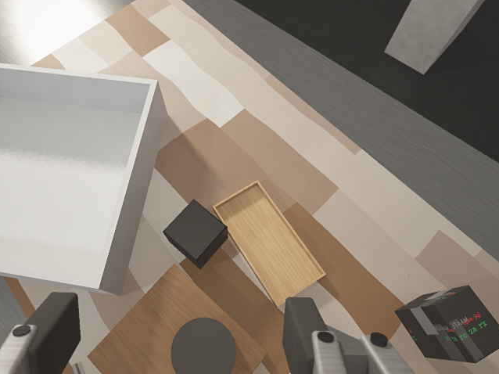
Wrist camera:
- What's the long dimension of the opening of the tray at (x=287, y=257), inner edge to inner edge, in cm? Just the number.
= 10
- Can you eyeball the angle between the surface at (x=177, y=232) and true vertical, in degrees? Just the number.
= 90
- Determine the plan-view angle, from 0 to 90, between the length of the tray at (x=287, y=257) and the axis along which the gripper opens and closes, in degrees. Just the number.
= 57
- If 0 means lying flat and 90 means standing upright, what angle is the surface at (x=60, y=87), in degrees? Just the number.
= 90
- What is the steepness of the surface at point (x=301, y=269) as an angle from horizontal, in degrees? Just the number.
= 0
